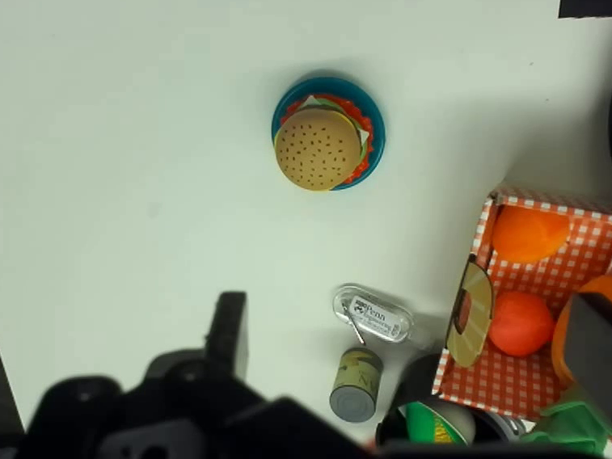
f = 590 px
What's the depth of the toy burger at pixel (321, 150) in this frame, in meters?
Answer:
The toy burger at pixel (321, 150) sits about 0.457 meters away.
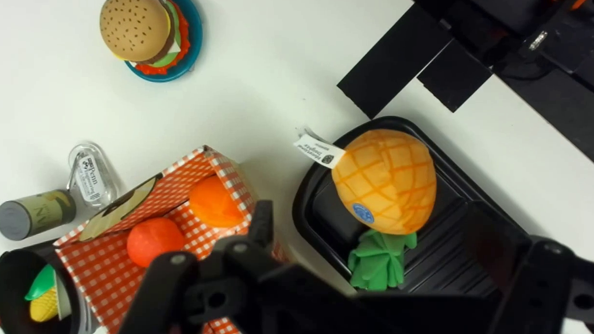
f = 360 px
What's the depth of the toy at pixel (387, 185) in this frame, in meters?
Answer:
The toy at pixel (387, 185) sits about 0.269 meters away.
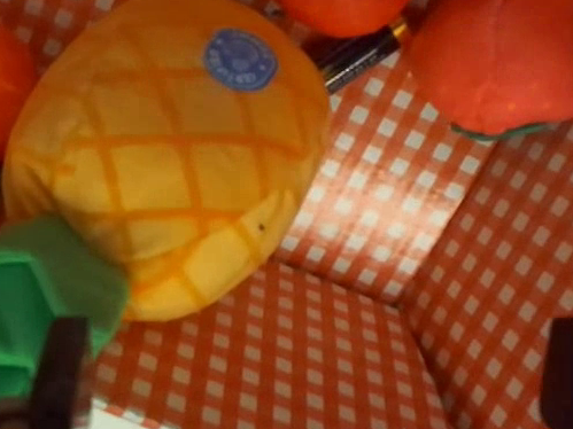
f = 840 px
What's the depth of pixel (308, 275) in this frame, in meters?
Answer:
Pixel (308, 275) sits about 0.315 meters away.
